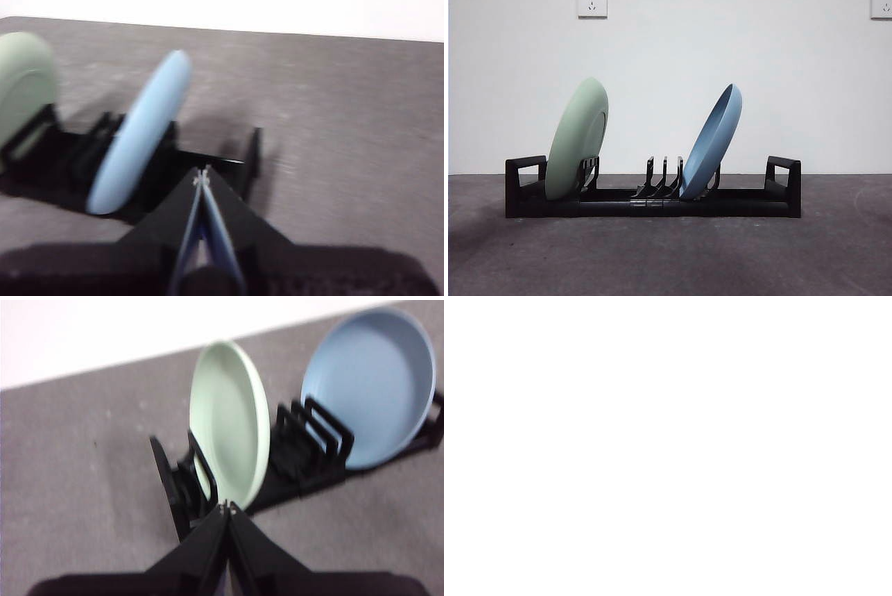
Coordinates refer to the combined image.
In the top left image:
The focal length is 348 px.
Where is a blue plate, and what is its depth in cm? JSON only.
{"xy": [138, 143], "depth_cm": 31.1}
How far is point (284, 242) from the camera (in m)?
0.081
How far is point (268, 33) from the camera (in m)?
0.764
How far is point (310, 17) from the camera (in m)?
0.731
